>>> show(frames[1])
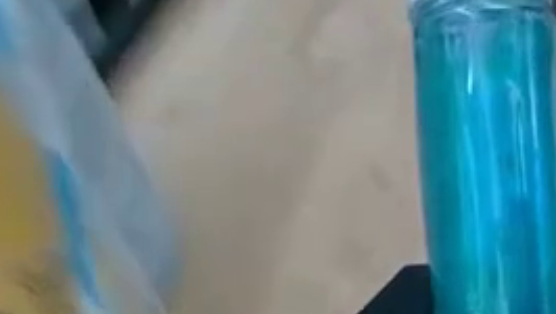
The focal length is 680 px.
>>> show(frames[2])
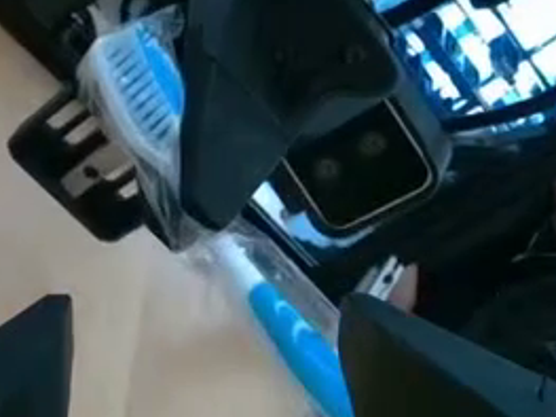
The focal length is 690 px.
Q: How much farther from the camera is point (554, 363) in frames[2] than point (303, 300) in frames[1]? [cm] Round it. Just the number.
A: 46
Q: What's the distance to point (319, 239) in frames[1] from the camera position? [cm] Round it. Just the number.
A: 36
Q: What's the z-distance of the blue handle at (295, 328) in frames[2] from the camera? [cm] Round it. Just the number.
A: 14
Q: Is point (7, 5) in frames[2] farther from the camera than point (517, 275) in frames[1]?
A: yes
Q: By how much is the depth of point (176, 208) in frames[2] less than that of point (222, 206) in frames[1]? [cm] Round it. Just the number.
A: 24
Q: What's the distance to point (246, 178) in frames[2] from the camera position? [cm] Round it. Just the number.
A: 15
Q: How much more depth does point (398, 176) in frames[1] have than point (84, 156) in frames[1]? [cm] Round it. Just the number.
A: 8
